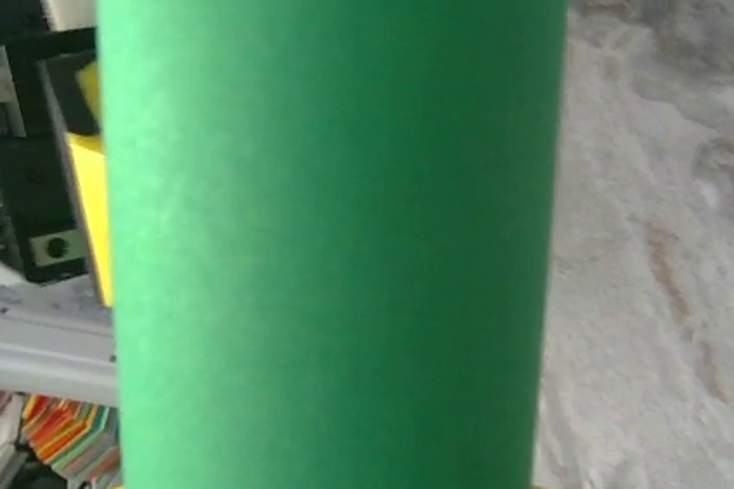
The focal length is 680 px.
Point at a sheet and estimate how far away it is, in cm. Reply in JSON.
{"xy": [330, 252], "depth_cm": 4.8}
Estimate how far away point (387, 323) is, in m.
0.049
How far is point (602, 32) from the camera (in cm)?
53.7
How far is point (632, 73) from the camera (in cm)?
49.3
